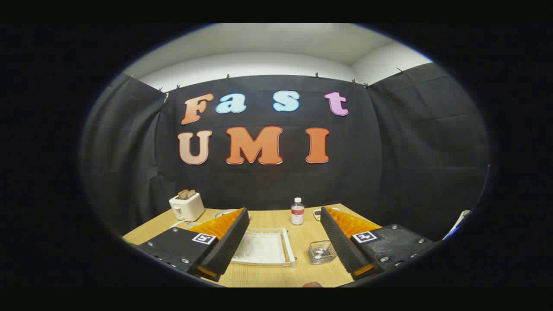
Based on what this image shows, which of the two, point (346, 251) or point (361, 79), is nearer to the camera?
point (346, 251)

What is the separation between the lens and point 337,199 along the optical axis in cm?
88.8

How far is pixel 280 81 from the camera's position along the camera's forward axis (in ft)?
2.852

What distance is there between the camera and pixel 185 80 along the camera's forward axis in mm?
945

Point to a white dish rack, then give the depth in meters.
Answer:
(264, 248), 0.422 meters

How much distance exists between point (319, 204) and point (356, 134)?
0.621 m

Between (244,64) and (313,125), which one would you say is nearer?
(313,125)

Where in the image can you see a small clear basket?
(322, 252)

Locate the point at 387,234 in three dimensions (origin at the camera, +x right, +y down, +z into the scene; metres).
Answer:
(0.069, 0.054, 0.058)

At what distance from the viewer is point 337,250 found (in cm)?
7.9

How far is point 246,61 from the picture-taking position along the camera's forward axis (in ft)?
3.385

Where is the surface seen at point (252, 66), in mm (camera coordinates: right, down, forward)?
(-261, -1031, 1040)

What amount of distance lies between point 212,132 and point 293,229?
0.824 metres

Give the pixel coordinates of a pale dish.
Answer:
(225, 212)

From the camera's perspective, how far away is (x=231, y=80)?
0.853 metres

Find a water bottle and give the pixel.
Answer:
[297,211]

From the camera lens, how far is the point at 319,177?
2.900 ft

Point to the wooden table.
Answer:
(302, 274)

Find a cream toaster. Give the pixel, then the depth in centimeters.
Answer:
(186,205), 55.3 centimeters

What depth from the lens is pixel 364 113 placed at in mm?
894

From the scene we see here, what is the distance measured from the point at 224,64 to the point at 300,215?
1.590 metres

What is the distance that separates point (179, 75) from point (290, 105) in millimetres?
1321

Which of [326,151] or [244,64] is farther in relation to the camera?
[244,64]
